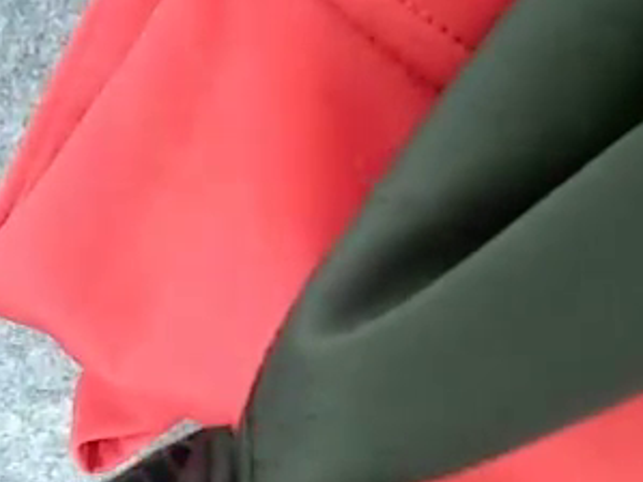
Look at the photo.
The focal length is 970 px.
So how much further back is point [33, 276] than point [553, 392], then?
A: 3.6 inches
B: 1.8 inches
B
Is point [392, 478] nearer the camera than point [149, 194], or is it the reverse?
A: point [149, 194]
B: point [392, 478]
B
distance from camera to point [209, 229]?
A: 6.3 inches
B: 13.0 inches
A
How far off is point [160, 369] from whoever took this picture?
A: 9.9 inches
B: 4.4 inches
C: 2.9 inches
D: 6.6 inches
D
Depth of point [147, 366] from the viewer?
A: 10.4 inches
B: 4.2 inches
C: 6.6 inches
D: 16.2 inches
C
